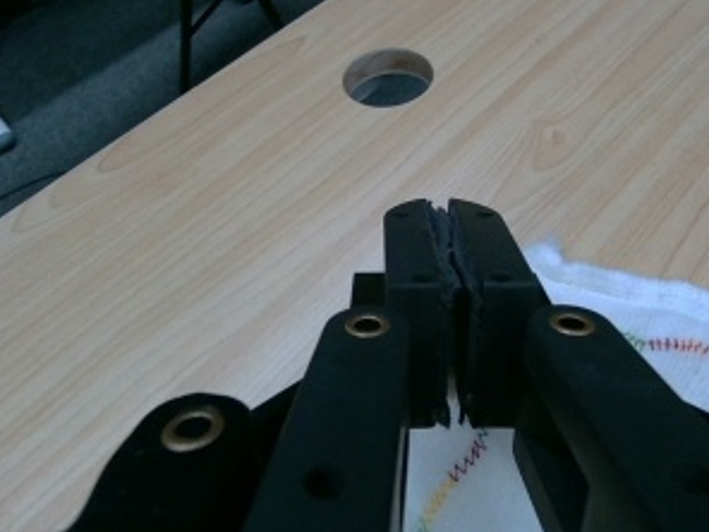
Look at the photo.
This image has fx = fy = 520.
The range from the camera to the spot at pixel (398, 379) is 2.6 inches.
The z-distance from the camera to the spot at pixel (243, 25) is 58.9 inches.
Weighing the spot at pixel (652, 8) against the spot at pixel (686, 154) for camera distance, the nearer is the spot at pixel (686, 154).
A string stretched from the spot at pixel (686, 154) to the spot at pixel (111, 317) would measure 10.3 inches.
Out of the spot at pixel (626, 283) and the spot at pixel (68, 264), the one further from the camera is the spot at pixel (68, 264).
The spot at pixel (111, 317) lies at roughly 8.9 inches from the camera.
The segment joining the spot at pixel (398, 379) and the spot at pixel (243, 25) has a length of 63.9 inches.
